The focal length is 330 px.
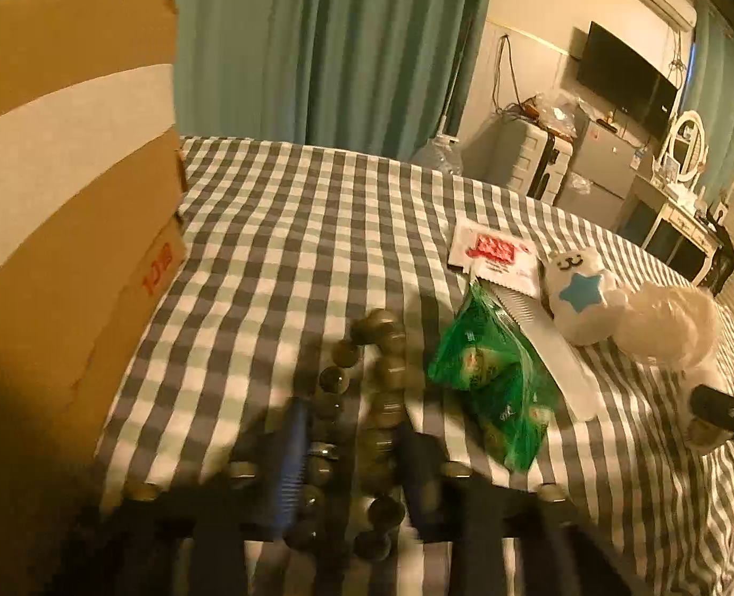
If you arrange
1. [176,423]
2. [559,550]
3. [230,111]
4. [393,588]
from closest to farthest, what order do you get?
[559,550], [393,588], [176,423], [230,111]

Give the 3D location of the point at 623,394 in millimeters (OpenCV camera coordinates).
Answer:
(148, 51, 138)

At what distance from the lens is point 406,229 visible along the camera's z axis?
20.4 centimetres

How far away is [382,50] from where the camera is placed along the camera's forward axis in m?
1.37

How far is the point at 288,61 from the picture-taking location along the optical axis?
4.264 ft

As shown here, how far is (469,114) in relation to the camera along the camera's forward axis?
1.49 m

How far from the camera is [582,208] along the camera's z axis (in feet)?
4.25

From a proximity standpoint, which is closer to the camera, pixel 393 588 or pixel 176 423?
pixel 393 588

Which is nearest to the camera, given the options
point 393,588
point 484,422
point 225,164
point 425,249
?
point 393,588

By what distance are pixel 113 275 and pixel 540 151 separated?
60.29 inches

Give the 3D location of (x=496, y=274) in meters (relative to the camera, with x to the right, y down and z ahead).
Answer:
(0.078, -0.015, 0.186)

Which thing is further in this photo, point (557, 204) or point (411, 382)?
point (557, 204)

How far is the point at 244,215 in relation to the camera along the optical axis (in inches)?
7.27

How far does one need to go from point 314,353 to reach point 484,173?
179.1cm

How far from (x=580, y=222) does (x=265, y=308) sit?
30.7cm

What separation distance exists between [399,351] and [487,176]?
68.16 inches

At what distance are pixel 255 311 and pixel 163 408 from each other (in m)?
0.06

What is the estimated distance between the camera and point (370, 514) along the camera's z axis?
8.0cm

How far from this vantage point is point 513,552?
76mm

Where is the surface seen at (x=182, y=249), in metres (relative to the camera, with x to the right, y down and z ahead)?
(-0.094, -0.026, 0.147)

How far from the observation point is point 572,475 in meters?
0.10

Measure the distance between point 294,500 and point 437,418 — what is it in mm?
66

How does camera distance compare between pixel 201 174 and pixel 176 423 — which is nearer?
pixel 176 423
